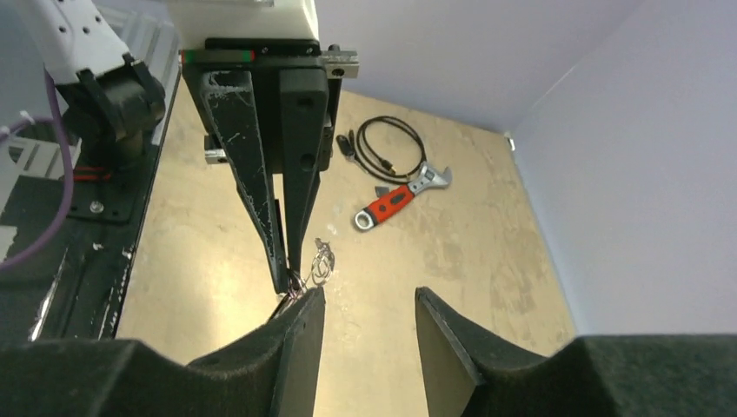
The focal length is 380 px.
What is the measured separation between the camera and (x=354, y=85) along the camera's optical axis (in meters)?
0.78

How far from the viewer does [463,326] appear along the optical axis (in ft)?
0.31

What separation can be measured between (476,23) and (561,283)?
0.53m

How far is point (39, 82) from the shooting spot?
49.8 cm

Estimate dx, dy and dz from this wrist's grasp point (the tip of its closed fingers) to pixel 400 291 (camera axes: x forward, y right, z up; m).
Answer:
(0.424, 0.039, -0.092)

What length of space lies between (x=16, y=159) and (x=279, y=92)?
1.506 ft

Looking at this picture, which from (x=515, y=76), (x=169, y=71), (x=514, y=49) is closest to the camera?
(x=169, y=71)

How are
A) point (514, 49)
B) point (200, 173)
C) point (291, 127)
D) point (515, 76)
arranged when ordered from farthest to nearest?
point (515, 76), point (514, 49), point (200, 173), point (291, 127)

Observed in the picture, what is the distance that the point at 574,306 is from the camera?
28.07 inches

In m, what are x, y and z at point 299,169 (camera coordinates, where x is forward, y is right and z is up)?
(0.192, -0.039, 0.022)

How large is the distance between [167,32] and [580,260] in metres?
0.86

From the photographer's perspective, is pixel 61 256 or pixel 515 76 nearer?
pixel 61 256

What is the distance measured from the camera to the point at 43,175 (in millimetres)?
441

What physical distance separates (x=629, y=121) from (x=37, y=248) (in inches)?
34.58

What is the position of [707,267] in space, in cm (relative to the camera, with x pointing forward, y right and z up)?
(54.5, 48.6, -7.9)

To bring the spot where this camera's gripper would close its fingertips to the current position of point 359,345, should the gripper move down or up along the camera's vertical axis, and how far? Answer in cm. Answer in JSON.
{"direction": "down", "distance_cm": 14.9}

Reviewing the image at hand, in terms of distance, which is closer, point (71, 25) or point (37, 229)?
point (71, 25)

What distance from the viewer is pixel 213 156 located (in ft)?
0.77

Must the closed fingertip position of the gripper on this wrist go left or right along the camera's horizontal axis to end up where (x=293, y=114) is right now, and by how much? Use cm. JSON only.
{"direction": "left", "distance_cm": 3.5}

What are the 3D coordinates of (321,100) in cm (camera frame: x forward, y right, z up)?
(16.8, -2.4, 5.1)

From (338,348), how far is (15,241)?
376 millimetres

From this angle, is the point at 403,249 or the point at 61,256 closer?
the point at 61,256

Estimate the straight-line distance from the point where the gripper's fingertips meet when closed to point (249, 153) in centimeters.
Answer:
8.7

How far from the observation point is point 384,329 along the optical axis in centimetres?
52.9

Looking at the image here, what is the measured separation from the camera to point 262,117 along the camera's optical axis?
18.2cm

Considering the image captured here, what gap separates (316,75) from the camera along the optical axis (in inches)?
6.61

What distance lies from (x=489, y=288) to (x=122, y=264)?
54.1cm
